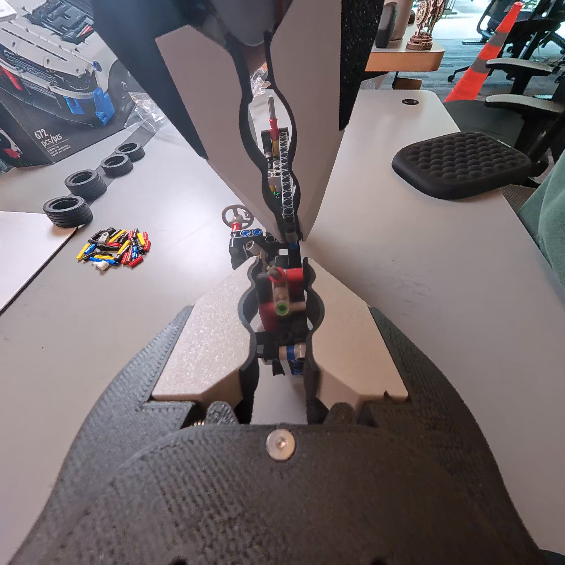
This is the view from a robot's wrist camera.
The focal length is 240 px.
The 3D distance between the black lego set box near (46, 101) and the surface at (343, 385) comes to 57.9 cm.
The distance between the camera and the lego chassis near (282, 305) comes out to 11.9 cm.
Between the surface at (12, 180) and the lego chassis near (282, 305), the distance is 53.1 cm.
